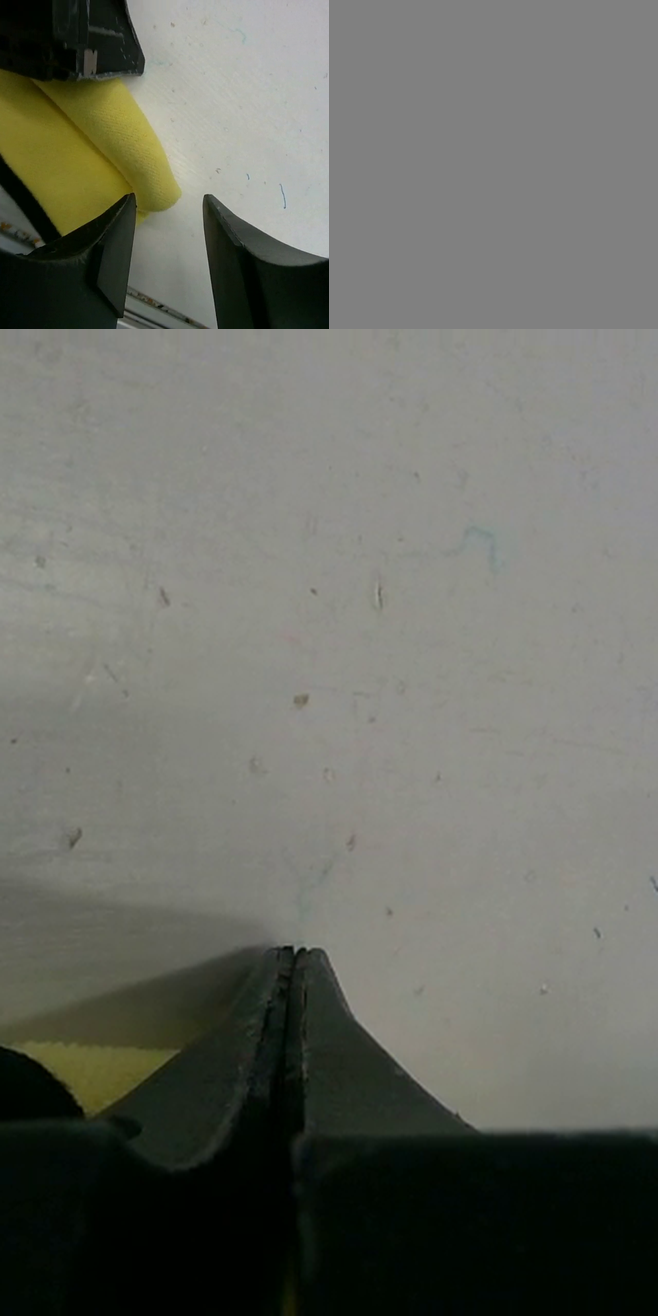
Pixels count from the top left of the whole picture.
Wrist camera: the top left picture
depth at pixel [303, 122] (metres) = 0.260
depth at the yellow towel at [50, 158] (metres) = 0.179
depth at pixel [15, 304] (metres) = 0.043
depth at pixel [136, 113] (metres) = 0.175
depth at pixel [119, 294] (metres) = 0.105
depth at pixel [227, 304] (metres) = 0.086
